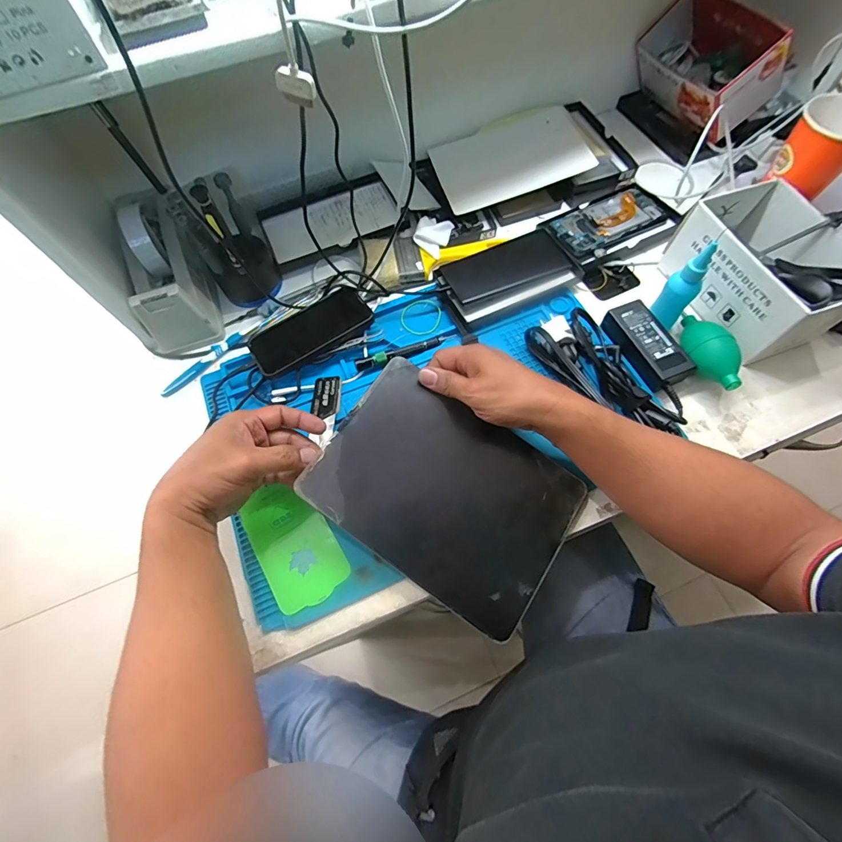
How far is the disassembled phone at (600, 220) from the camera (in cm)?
56.7
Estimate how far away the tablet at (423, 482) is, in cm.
40.0
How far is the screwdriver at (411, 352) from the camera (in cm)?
49.1
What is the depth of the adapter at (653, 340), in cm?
47.4
